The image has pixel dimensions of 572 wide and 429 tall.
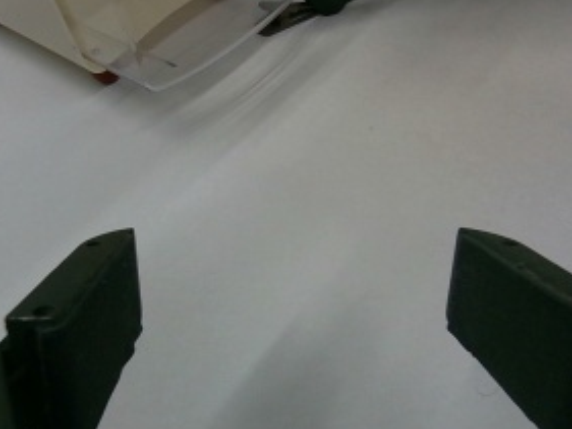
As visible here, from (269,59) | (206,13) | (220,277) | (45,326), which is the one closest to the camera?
(45,326)

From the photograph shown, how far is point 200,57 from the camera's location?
0.245 meters

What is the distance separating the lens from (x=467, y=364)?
144 mm

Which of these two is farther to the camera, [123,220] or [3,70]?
[3,70]

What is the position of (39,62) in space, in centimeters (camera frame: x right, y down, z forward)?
(-15.1, -9.4, 26.3)

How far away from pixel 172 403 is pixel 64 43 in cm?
19.7

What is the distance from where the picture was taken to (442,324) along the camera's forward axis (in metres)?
0.153

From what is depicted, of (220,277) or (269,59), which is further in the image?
(269,59)

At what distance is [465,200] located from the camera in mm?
184

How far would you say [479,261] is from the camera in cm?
8.7

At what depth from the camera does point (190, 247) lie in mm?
176

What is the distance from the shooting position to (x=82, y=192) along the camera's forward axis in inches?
7.75

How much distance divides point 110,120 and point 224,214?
9.1cm

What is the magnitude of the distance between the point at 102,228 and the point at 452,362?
0.471 ft

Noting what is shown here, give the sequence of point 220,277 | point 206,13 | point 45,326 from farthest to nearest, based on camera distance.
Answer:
point 206,13 > point 220,277 > point 45,326

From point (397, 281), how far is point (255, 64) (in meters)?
0.149

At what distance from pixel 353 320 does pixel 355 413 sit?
3.1 centimetres

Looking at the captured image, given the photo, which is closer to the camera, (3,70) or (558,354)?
(558,354)

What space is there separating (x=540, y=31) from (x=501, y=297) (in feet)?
0.755

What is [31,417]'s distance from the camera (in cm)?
6.5

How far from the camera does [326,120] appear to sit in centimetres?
21.6

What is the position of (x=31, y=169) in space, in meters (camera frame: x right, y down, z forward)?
(-0.124, -0.022, 0.208)

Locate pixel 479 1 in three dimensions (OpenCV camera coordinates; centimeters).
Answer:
(11.6, -12.9, 27.5)
